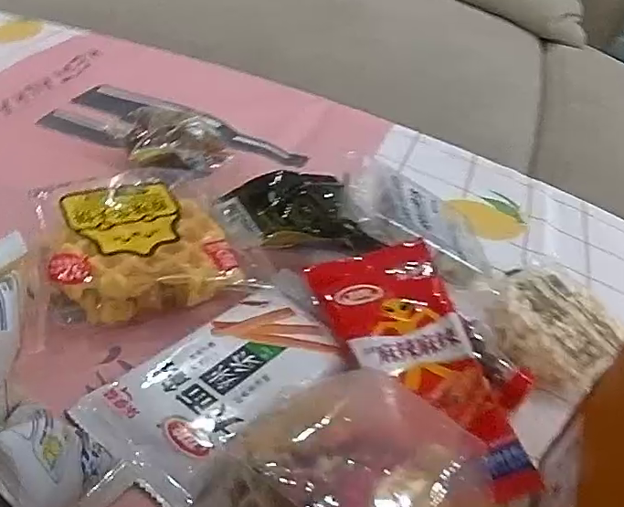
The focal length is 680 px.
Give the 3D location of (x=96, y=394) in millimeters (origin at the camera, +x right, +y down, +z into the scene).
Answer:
(-86, 54, 260)

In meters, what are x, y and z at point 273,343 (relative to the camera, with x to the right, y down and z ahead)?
(-0.017, 0.039, 0.299)

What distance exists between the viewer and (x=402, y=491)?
0.634 ft

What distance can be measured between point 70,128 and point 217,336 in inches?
8.73

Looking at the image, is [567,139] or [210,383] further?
[567,139]

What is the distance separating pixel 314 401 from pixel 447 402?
79 mm

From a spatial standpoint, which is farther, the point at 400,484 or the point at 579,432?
the point at 579,432

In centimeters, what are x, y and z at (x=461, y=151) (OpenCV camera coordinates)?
(12.0, -8.5, 54.5)

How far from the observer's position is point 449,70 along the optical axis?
0.696 metres

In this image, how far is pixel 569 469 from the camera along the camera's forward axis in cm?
23.7

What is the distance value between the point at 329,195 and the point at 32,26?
390 mm

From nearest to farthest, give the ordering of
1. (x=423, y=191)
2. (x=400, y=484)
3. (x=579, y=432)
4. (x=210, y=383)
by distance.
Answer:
1. (x=400, y=484)
2. (x=579, y=432)
3. (x=210, y=383)
4. (x=423, y=191)

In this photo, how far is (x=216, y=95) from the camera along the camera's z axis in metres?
0.525

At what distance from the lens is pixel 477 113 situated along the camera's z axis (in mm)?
639

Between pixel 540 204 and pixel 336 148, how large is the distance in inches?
6.32

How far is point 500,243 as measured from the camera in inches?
17.46

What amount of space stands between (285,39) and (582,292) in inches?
16.12

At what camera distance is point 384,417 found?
8.44 inches

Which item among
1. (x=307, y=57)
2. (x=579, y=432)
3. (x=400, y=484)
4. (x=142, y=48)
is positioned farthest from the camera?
(x=307, y=57)

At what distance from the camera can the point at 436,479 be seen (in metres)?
0.200

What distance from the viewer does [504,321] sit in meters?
0.347

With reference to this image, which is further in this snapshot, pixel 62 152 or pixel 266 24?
pixel 266 24

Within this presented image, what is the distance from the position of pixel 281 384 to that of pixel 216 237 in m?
0.083
